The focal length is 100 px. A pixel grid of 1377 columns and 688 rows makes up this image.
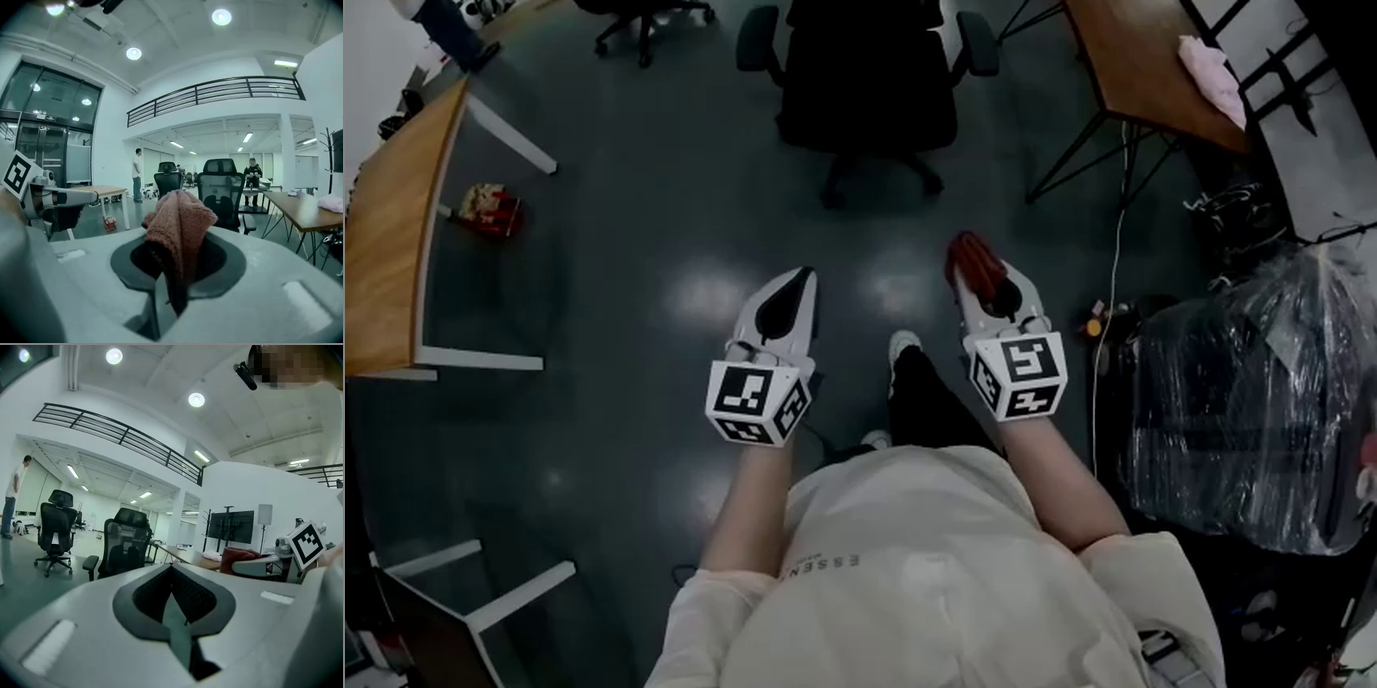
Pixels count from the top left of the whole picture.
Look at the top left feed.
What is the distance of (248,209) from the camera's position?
196.2 centimetres

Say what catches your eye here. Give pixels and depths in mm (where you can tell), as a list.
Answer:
- chair [222,191]: 935 mm
- cloth [179,221]

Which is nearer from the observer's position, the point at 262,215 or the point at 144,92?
the point at 262,215

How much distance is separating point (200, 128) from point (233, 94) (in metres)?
1.604

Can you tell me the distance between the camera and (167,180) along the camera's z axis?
1816mm

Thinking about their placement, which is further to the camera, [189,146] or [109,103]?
[189,146]

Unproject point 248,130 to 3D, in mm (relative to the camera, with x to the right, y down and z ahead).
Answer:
(2709, -1503, 2892)

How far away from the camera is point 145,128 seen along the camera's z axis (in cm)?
328.2

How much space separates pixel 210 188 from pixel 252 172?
2199mm

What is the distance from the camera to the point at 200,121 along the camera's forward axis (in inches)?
94.96

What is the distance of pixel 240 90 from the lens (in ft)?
6.275

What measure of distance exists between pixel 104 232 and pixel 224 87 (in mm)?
4301

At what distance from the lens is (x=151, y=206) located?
9.446 ft

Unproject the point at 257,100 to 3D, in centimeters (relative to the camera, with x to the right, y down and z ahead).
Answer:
(193.7, -166.3, 157.3)

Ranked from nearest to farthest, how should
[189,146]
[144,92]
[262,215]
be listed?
1. [262,215]
2. [144,92]
3. [189,146]

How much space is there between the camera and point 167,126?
283.5cm

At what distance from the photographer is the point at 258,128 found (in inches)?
106.52

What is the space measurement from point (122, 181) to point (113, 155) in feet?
3.594
